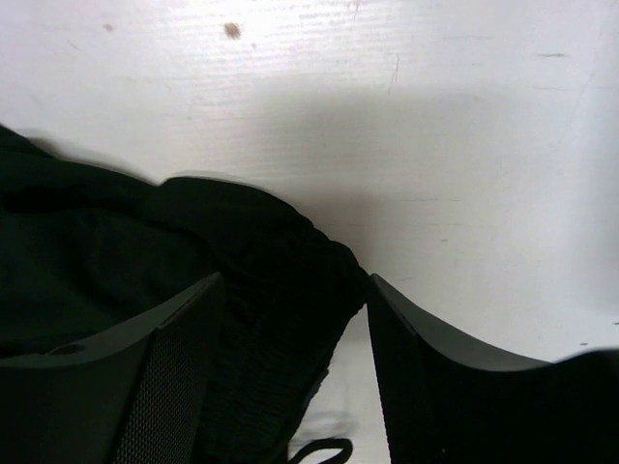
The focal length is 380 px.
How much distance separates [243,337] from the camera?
20.1cm

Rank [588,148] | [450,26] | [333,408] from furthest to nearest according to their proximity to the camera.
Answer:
[333,408] > [588,148] > [450,26]

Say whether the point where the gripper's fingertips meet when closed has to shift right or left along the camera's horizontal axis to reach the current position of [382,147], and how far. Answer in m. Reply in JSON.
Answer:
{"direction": "right", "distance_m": 0.042}

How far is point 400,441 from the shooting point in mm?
94

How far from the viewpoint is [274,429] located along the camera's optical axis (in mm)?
224

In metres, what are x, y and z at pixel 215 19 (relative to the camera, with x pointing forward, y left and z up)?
(0.163, 0.041, 0.095)

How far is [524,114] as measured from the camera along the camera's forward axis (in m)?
0.18

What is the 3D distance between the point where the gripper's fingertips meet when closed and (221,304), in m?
0.03

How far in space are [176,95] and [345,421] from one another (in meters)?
0.23

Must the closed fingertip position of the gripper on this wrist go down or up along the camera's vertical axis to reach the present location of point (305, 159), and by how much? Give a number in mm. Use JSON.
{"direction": "up", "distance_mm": 55}

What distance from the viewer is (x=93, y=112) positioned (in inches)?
7.07

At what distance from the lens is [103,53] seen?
0.554ft

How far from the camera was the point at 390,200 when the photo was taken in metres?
0.20

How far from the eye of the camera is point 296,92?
175mm

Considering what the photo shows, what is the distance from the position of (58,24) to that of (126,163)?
0.211ft

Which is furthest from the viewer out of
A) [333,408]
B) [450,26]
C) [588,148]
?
[333,408]

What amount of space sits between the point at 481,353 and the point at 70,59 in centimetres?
20.1

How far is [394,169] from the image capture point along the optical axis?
19.0 cm

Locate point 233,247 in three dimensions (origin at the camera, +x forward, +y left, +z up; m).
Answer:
(0.191, 0.038, -0.005)

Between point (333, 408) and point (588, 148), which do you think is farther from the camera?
point (333, 408)

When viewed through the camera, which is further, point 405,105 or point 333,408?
point 333,408

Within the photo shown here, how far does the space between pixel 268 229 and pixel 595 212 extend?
172 mm

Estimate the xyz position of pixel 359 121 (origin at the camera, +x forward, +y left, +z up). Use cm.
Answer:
(18.0, -2.4, 5.6)

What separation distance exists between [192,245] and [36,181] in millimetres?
80

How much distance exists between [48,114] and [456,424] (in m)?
0.21

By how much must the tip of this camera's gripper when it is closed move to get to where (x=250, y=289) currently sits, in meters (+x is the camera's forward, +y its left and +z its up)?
(0.047, 0.025, -0.010)
